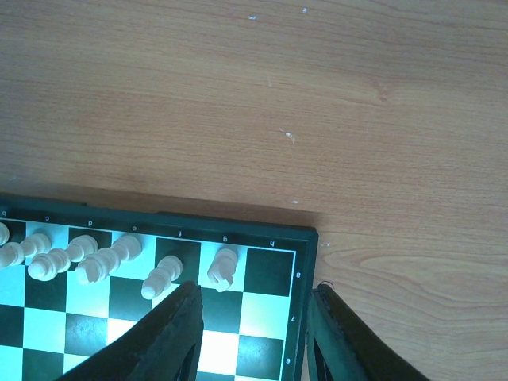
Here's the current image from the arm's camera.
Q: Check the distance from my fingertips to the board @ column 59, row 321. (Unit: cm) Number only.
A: 20.1
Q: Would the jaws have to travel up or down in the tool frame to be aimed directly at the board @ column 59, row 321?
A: down
